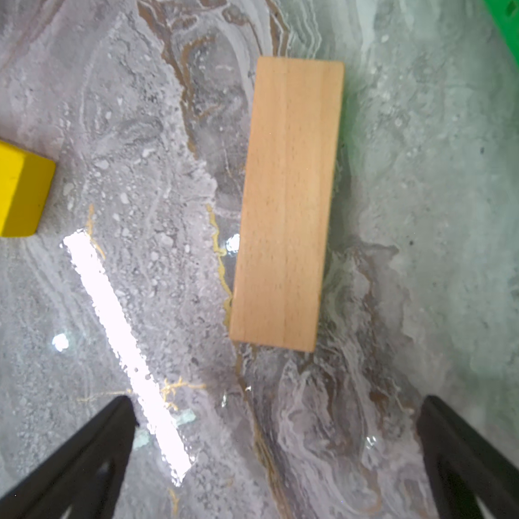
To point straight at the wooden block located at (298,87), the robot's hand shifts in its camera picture up.
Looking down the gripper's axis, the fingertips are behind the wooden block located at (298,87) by 5 cm.
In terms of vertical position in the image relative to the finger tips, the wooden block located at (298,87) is further up.
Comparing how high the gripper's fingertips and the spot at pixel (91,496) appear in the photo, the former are higher.
